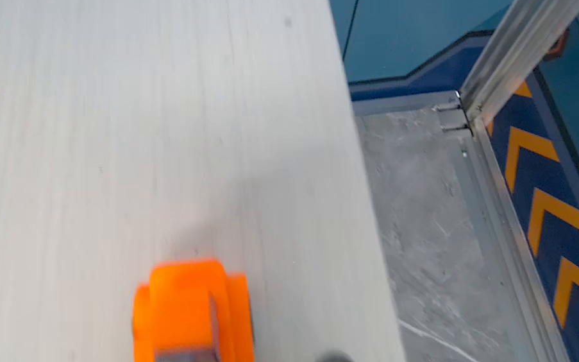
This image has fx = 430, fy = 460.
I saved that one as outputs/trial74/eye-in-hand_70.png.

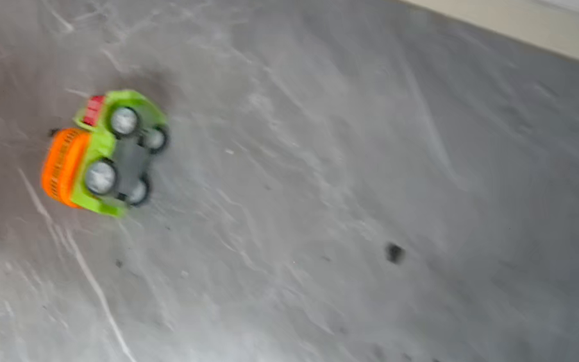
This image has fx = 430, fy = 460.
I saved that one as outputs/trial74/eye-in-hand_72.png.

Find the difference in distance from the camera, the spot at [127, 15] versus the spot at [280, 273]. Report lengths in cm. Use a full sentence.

The spot at [127, 15] is more remote from the camera than the spot at [280, 273] by 3.0cm.

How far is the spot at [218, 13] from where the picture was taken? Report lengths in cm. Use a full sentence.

The depth of the spot at [218, 13] is 19.8cm.

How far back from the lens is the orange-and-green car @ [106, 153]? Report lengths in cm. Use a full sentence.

The orange-and-green car @ [106, 153] is at a depth of 16.2cm.

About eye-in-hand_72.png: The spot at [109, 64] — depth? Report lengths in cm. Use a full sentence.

The spot at [109, 64] is at a depth of 20.0cm.

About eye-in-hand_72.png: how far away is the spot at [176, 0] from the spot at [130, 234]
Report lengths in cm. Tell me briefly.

Straight-line distance, the spot at [130, 234] to the spot at [176, 0]: 10.2cm.

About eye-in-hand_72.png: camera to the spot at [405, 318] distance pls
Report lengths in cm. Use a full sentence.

Along the camera's viewing axis, the spot at [405, 318] is 16.6cm out.

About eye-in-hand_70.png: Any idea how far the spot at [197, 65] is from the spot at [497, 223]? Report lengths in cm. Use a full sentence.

The distance of the spot at [197, 65] from the spot at [497, 223] is about 49.3cm.

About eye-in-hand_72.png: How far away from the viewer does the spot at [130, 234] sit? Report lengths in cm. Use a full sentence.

The distance from the camera to the spot at [130, 234] comes out to 18.3cm.

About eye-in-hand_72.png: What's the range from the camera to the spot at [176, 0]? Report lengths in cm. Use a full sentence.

The image puts the spot at [176, 0] at a depth of 20.2cm.

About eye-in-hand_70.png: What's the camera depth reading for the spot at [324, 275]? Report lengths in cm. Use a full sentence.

From the look of it, the spot at [324, 275] is 12.4cm from the camera.

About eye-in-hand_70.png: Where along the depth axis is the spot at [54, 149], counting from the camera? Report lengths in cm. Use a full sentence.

The spot at [54, 149] lies at roughly 13.8cm from the camera.

